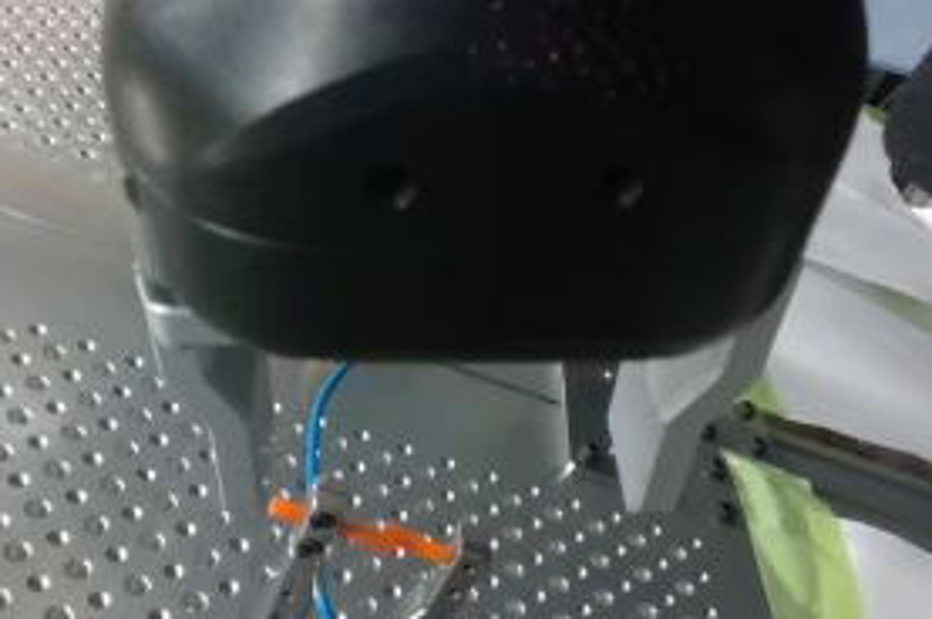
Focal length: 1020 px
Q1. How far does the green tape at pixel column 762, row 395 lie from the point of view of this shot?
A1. The camera is separated from the green tape at pixel column 762, row 395 by 57.6 cm.

